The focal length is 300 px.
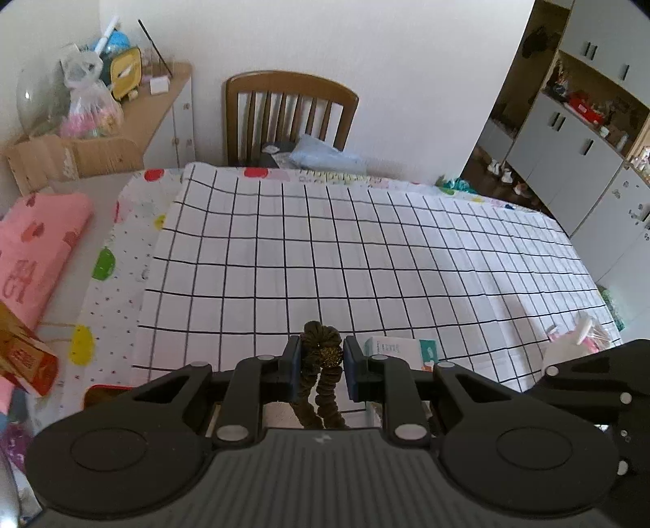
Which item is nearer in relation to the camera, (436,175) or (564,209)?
(436,175)

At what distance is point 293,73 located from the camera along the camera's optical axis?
0.851 m

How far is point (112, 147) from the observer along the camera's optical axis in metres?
0.426

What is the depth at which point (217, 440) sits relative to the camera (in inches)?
2.21

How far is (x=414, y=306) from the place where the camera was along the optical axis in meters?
0.395

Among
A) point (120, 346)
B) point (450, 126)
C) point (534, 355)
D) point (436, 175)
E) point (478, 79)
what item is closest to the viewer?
point (120, 346)

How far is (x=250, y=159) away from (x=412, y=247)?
842 millimetres

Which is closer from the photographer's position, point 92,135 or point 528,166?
point 92,135

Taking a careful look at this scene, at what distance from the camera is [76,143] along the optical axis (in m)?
0.384

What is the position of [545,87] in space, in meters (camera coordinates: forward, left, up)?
(1.682, -1.873, 1.541)

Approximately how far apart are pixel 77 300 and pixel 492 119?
10.717 ft

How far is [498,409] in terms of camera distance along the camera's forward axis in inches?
2.38

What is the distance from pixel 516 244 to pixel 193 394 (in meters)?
0.646

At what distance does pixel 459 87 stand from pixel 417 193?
87.8 cm

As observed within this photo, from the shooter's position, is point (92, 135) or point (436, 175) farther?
point (436, 175)

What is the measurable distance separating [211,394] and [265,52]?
110.1 cm

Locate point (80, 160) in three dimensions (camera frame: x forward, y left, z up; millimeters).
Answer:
(406, 454, 207)

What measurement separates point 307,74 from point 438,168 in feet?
2.655

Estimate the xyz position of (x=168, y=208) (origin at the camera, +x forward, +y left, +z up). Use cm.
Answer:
(42.1, 23.8, 9.6)

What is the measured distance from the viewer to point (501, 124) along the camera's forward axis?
2310 mm

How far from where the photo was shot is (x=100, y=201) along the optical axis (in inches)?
15.91

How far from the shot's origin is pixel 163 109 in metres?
0.595

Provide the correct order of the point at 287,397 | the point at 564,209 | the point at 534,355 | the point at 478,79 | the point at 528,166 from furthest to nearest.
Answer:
the point at 528,166
the point at 564,209
the point at 478,79
the point at 534,355
the point at 287,397
